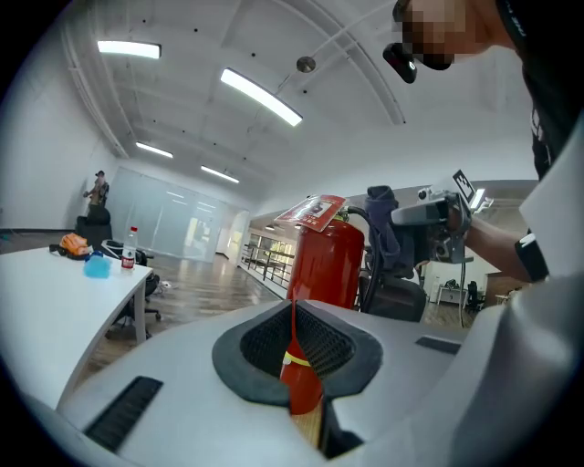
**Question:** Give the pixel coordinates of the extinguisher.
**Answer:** (323,261)

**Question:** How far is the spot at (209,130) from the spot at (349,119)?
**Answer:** 3.69 m

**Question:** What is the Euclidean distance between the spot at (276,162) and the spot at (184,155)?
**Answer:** 3.50 m

